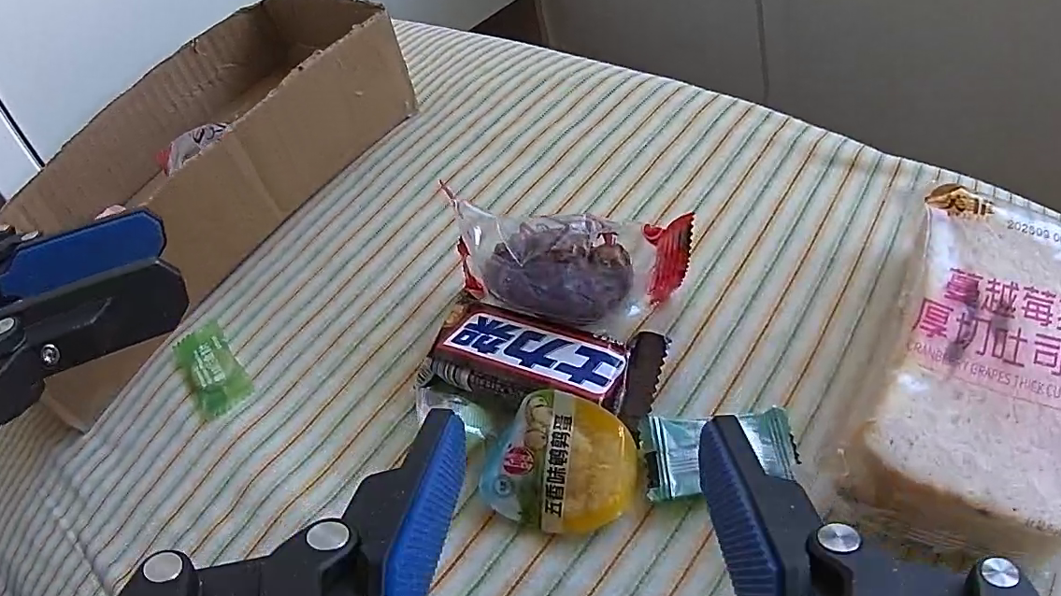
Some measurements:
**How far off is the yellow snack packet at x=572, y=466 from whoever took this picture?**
~0.153 m.

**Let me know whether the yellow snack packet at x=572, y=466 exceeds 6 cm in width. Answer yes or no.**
No.

